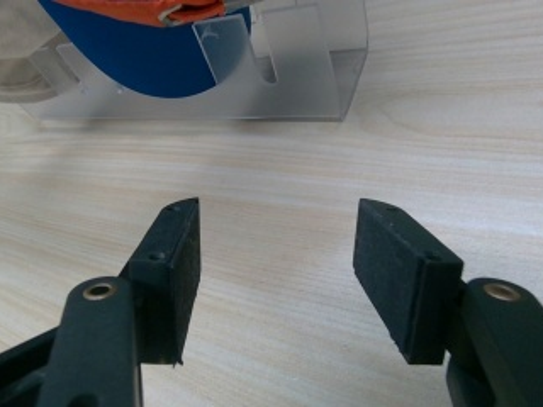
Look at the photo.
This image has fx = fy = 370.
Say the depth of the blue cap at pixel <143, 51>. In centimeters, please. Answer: About 17.4 cm
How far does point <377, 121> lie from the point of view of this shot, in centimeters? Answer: About 19.7 cm
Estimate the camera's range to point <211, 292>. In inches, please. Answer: About 6.6 in
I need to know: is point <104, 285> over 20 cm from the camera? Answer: No
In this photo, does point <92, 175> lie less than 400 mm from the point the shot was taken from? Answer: Yes
